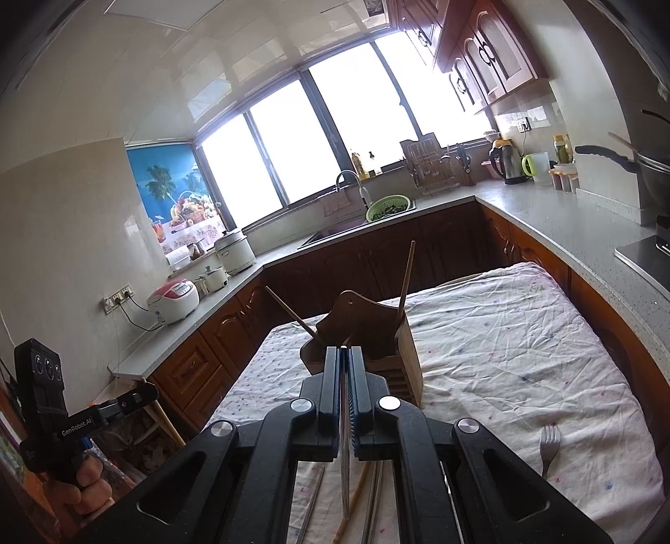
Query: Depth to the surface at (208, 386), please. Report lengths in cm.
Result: 110
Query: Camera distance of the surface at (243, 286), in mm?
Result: 1530
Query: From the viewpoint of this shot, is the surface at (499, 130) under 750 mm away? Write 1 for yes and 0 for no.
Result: 0
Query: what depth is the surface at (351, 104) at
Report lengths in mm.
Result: 1763
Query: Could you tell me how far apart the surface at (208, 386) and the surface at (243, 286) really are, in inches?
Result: 26
